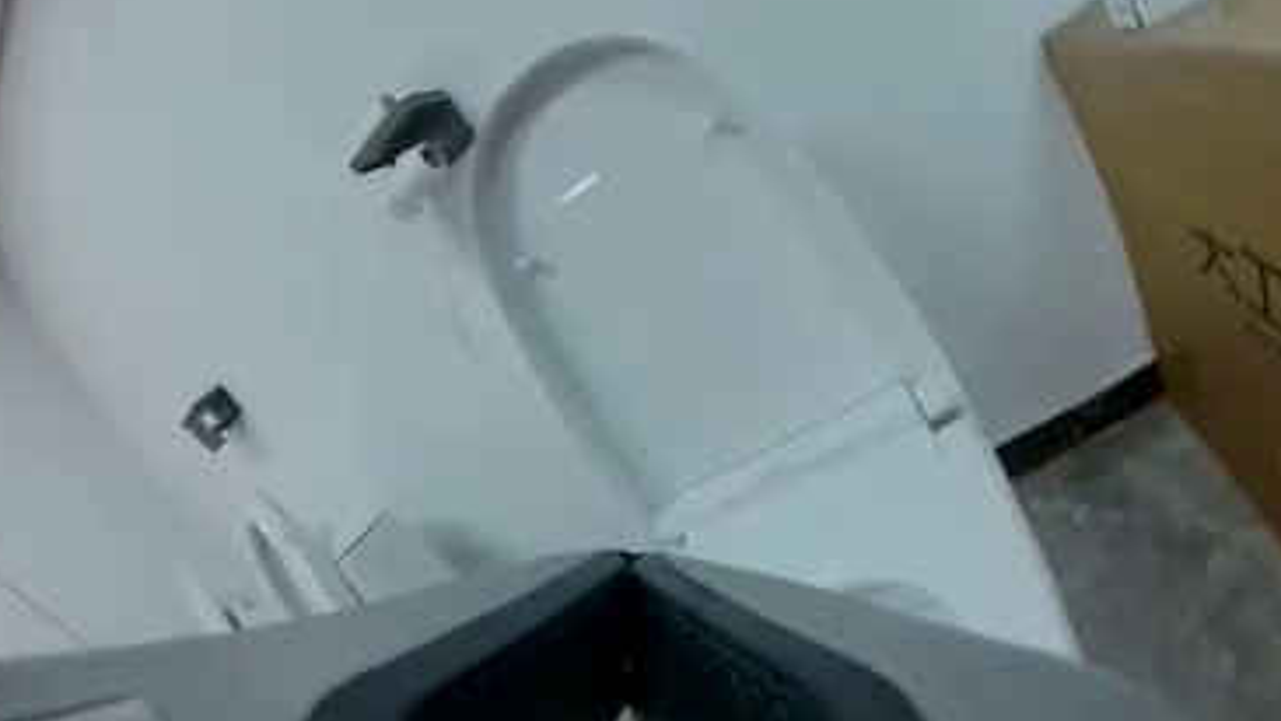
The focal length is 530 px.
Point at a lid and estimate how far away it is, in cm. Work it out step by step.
Pixel: (666, 250)
Endpoints: (558, 54), (782, 438)
Size in pixels = sqrt((782 - 558)^2 + (438 - 54)^2) = 445 px
Real size ≈ 47.7 cm
Distance from the camera = focal length * real size / size in pixels = 530 * 47.7 / 445 = 56.8 cm
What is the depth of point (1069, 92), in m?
0.553
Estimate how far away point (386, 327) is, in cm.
98.1
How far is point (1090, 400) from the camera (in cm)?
73.3
